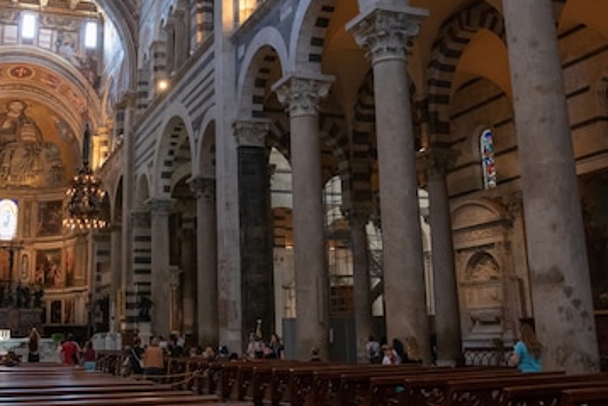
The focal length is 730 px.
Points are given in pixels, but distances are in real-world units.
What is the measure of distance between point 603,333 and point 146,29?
713 inches

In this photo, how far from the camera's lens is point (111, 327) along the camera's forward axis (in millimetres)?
26150

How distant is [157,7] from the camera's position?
24.7 metres

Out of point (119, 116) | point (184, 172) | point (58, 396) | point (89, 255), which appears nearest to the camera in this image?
point (58, 396)

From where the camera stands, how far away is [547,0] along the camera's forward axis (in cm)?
815

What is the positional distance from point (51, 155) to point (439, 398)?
4028 cm

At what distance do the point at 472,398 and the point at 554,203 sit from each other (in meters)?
3.07

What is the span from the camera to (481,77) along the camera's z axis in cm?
1888

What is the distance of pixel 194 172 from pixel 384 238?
9303 mm

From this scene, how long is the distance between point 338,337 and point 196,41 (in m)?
8.50

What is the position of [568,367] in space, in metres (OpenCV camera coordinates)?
(2.50, 1.56, 7.47)

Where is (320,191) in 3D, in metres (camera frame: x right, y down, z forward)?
(0.28, -0.23, 13.58)

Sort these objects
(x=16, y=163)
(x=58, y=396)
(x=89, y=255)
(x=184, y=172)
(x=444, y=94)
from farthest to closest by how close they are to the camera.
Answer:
(x=16, y=163) → (x=89, y=255) → (x=184, y=172) → (x=444, y=94) → (x=58, y=396)

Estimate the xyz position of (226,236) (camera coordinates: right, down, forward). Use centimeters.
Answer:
(-171, 74, 1609)

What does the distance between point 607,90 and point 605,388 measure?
495 inches

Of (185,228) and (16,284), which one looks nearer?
(185,228)

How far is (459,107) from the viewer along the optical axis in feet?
65.2

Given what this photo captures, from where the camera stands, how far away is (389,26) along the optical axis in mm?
10832

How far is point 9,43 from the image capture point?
34.0 meters

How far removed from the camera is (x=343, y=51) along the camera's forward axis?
18.1 m

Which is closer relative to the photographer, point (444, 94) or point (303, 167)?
point (303, 167)

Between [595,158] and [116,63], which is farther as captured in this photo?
[116,63]

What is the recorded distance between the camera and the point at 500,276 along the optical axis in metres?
18.0
